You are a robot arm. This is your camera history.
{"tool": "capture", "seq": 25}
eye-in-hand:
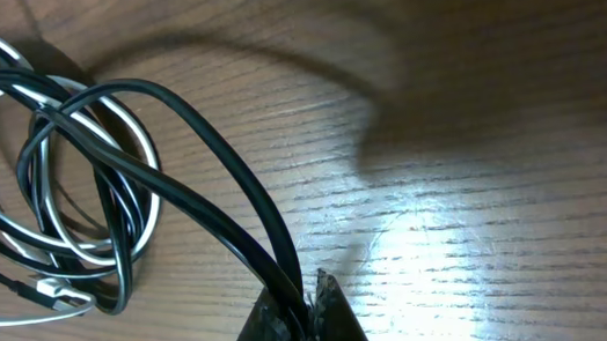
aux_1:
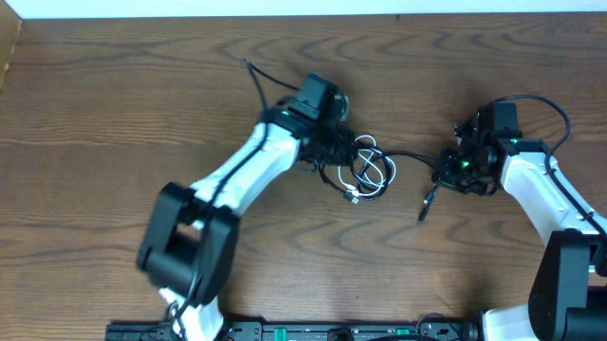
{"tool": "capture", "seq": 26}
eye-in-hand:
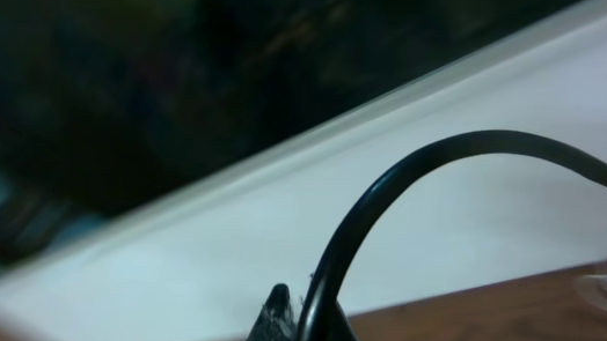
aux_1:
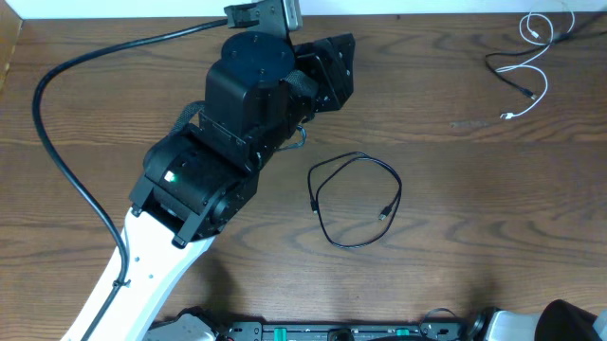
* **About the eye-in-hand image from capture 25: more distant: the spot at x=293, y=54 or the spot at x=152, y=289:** spot at x=152, y=289
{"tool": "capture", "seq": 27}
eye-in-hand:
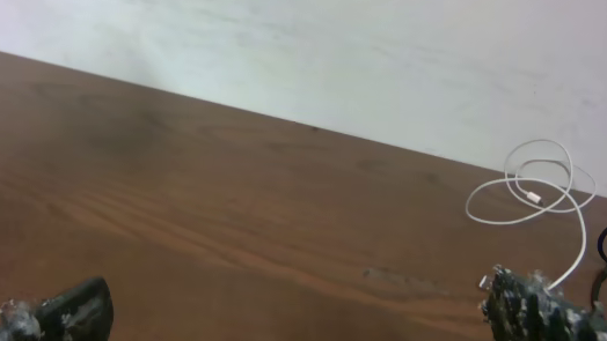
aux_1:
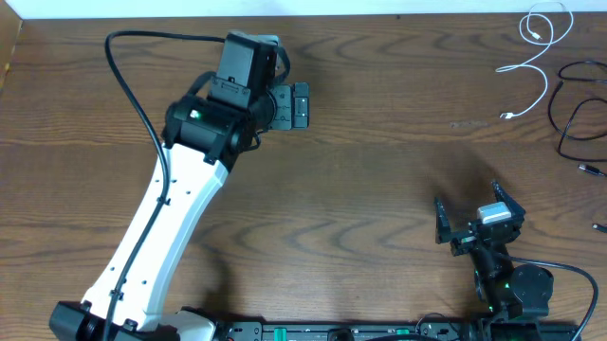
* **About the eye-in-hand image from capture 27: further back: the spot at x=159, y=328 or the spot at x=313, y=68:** spot at x=313, y=68
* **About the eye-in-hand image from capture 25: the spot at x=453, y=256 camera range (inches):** 5.0
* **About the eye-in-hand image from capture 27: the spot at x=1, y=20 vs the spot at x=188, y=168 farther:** spot at x=1, y=20
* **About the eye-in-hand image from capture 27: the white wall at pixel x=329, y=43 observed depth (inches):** 22.3
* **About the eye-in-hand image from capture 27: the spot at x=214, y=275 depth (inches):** 12.5
